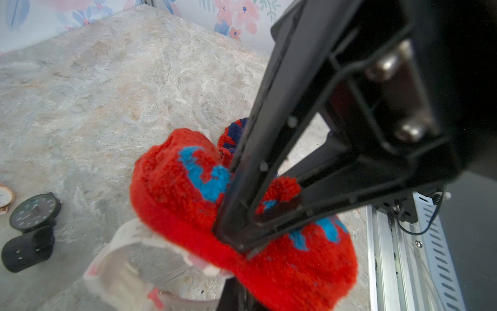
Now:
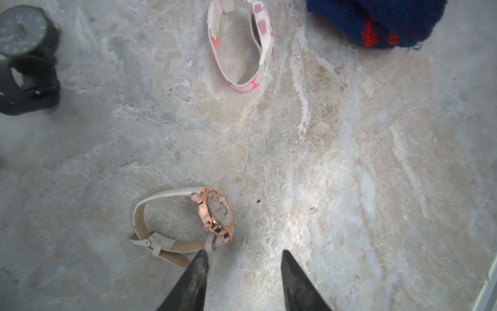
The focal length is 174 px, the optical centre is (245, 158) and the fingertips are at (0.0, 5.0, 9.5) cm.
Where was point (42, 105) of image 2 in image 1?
[41, 258]
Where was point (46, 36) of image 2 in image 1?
[54, 210]
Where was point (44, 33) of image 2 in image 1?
[53, 209]
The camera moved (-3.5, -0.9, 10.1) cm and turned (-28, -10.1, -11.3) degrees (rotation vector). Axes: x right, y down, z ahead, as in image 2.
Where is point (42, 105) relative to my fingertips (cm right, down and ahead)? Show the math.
Same point in image 1: (41, 258)
Lens distortion: small
With the camera's turn undone = (41, 258) rotated by (28, 10.1, 11.3) degrees = (109, 128)
Parallax in x = 109 - 42 = 67 px
Pixels from centre = 109 - 245 = -136 px
Depth = (focal length * move right - pixels from centre * move ahead) / parallax = (174 * (-3.5) - (-136) * 10.1) / 67 = (-609 - (-1373.6)) / 67 = 764.6 / 67 = 11.4 cm
Right of the camera: about -13.3 cm
Down from the camera: about -3.3 cm
Offset = (right, down, depth) - fingertips = (-13.3, -3.3, 11.4) - (0.0, 5.0, 9.5) = (-13.3, -8.3, 1.9) cm
If I closed now, would that point be between the fingertips? no
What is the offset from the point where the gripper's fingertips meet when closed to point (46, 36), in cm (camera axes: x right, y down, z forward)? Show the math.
Same point in image 1: (54, 210)
Lens distortion: small
With the camera's turn undone = (54, 210) rotated by (28, 10.1, 11.3) degrees = (110, 91)
Parallax in x = 110 - 46 = 64 px
Pixels from centre = 110 - 245 = -135 px
Depth = (focal length * move right - pixels from centre * move ahead) / parallax = (174 * (-3.5) - (-135) * 10.1) / 64 = (-609 - (-1363.5)) / 64 = 754.5 / 64 = 11.8 cm
Right of the camera: about -13.5 cm
Down from the camera: about -7.8 cm
Offset = (right, down, depth) - fingertips = (-13.5, -7.8, 11.8) - (0.0, 5.0, 9.5) = (-13.5, -12.8, 2.3) cm
If I closed now, would that point be between the fingertips? no
